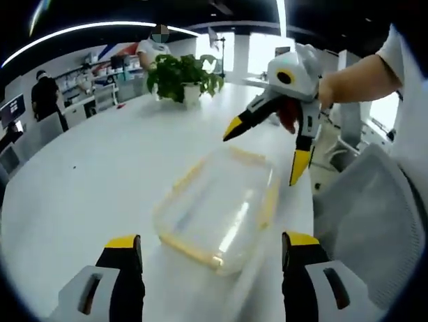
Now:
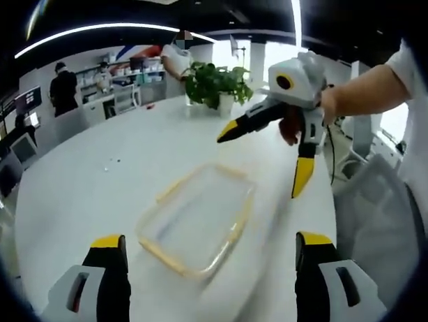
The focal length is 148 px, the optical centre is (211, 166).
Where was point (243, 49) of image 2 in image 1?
[223, 40]
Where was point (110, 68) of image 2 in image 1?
[93, 68]
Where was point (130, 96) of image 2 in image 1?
[111, 95]
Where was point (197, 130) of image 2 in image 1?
[156, 126]
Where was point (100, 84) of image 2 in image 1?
[82, 85]
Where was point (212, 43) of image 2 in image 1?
[195, 37]
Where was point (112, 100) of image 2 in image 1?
[93, 101]
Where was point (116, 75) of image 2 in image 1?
[98, 75]
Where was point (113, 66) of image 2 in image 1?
[95, 66]
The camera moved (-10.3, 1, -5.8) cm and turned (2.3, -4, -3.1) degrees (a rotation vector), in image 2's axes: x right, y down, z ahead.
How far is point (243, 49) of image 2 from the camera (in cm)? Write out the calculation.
Match in image 1: (223, 40)
Lens distortion: too large to triangulate
Depth ≈ 173.6 cm
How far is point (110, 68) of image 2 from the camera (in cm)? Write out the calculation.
Match in image 1: (93, 68)
Lens distortion: too large to triangulate
Depth ≈ 297.7 cm
